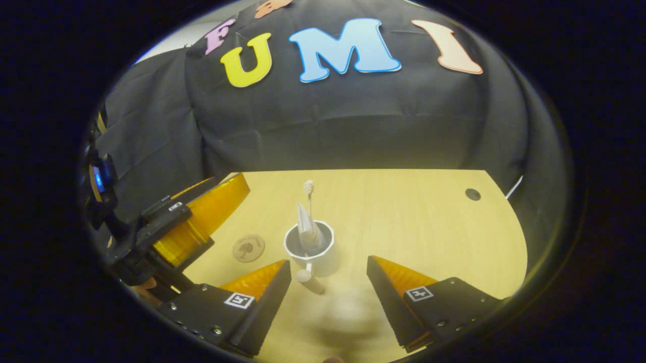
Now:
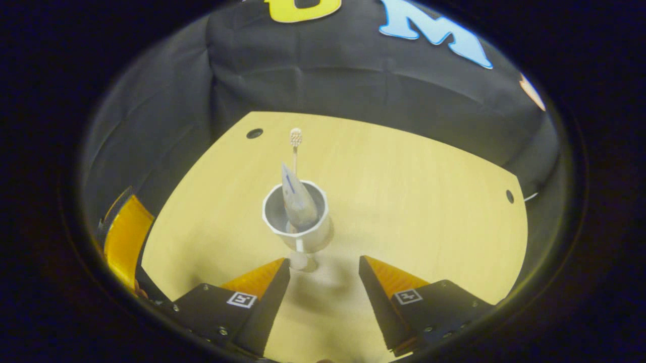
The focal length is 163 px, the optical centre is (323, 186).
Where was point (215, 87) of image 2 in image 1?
[206, 149]
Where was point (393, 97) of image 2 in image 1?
[326, 141]
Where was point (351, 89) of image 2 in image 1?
[295, 144]
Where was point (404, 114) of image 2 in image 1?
[340, 153]
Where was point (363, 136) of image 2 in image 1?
[301, 180]
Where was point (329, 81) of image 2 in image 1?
[279, 140]
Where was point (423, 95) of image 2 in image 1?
[349, 131]
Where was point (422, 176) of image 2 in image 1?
[345, 201]
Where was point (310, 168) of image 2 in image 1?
[257, 209]
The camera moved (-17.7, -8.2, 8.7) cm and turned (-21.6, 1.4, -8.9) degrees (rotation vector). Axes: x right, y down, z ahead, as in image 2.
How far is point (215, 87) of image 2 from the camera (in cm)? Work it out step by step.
Same point in image 1: (206, 149)
Lens distortion: too large to triangulate
Estimated depth ~ 54.5 cm
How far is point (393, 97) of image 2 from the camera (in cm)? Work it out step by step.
Same point in image 1: (326, 141)
Lens distortion: too large to triangulate
Estimated depth ~ 41.0 cm
